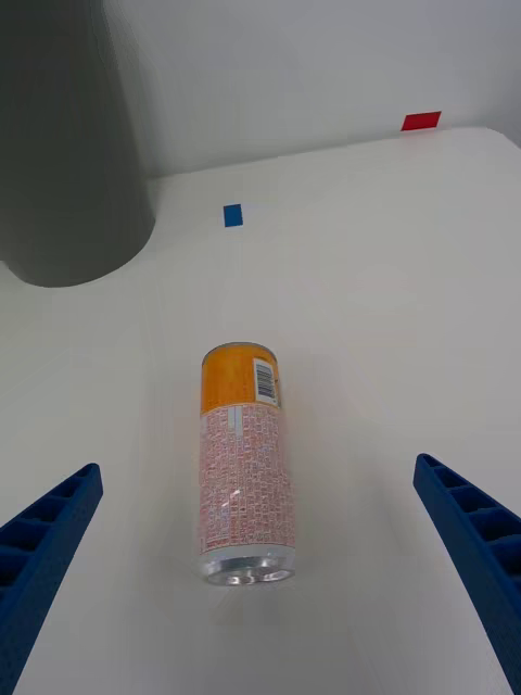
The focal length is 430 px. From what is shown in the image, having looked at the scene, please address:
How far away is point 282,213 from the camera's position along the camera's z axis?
443 millimetres

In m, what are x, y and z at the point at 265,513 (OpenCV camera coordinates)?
(0.005, 0.082, 0.214)

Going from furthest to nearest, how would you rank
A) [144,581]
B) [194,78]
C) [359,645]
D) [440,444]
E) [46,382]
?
[194,78] > [46,382] > [440,444] > [144,581] > [359,645]

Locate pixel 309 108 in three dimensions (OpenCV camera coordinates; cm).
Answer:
(6.1, -27.5, 48.0)

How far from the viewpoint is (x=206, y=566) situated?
0.209 m

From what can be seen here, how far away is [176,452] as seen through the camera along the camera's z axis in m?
0.291

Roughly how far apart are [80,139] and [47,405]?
0.660ft

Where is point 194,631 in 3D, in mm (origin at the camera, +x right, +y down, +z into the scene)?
(-33, 150, 226)

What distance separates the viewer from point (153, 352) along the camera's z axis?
1.135 feet

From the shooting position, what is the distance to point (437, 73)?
1.535 ft

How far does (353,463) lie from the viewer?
0.274 meters

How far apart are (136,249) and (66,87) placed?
157 mm

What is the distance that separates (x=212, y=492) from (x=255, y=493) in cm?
2.3

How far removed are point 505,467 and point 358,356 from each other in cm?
12.0

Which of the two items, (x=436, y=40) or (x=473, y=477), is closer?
(x=473, y=477)

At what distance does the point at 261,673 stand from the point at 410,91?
55.8 centimetres

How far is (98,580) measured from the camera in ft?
0.807

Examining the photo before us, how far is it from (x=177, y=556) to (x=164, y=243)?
296 millimetres

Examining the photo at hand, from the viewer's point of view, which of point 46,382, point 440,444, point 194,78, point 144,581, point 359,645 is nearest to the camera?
point 359,645

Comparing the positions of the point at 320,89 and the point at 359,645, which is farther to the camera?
the point at 320,89

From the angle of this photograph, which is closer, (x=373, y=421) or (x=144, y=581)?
(x=144, y=581)

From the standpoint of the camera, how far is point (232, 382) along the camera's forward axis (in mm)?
260

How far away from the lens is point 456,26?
43.4cm
